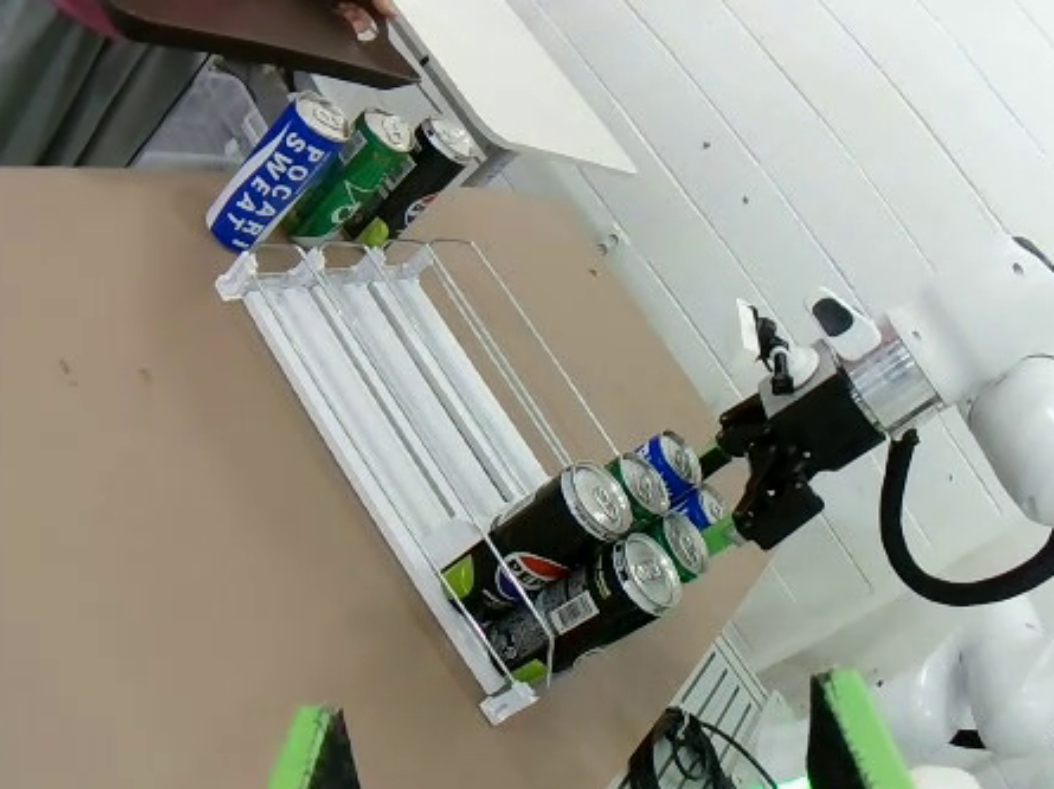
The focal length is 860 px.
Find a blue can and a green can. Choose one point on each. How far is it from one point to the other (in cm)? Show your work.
Blue can: at (669, 453), depth ≈ 66.5 cm
Green can: at (673, 531), depth ≈ 60.7 cm
Offset across the image ≈ 5.5 cm
Depth offset = 66.5 - 60.7 = 5.8 cm
Total distance = √(offset across the image² + depth offset²) = √(5.5² + 5.8²) = 8.0 cm
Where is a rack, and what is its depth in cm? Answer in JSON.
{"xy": [415, 396], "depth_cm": 69.0}
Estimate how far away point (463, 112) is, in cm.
124.0
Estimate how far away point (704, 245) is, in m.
2.155
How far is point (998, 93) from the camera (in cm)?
178.4
